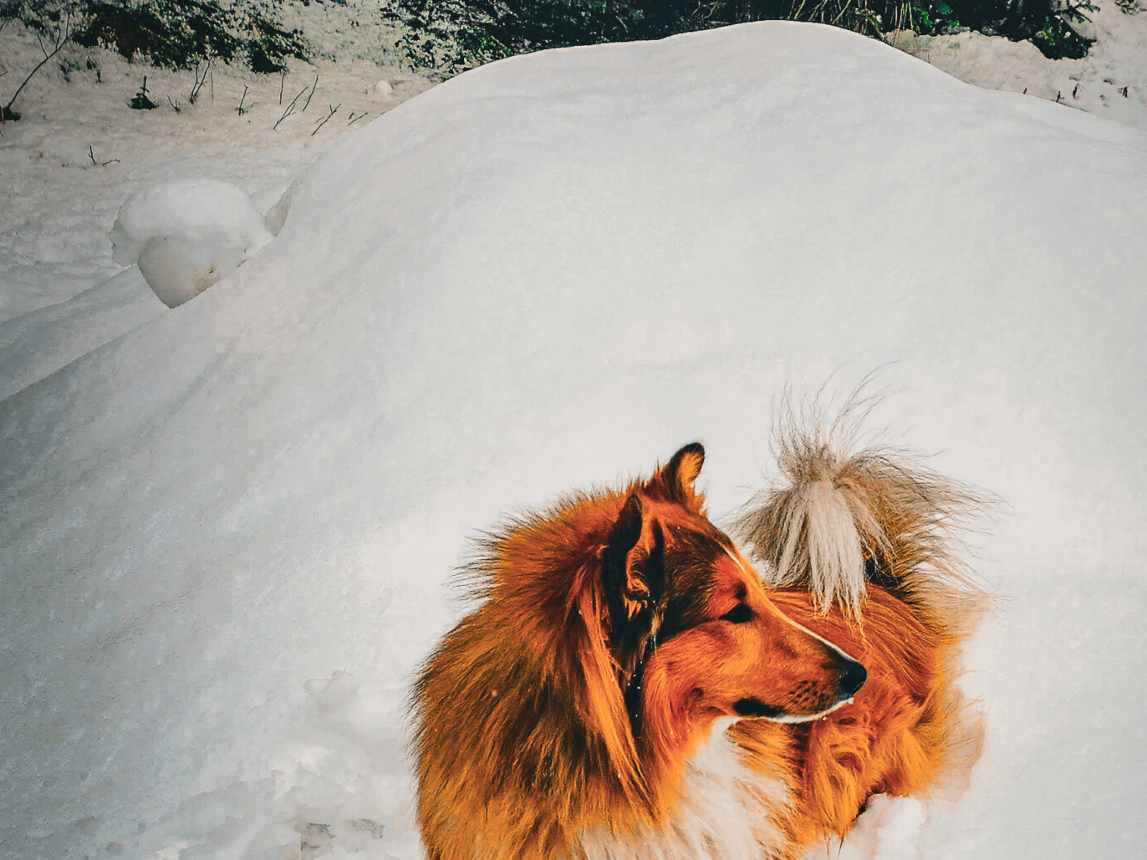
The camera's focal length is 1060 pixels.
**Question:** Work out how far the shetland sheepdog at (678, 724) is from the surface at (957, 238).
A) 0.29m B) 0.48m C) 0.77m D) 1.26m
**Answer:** C) 0.77m

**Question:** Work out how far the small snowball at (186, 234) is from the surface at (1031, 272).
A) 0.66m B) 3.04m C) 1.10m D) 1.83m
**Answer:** C) 1.10m

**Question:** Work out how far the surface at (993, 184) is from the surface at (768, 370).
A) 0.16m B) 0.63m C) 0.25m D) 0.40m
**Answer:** D) 0.40m

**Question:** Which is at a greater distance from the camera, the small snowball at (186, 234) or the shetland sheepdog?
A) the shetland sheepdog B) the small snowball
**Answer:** B) the small snowball

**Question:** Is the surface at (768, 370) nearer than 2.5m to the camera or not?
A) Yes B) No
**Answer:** A) Yes

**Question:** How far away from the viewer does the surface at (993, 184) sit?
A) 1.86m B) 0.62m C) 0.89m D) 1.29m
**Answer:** D) 1.29m

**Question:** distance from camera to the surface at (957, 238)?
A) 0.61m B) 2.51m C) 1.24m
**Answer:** C) 1.24m

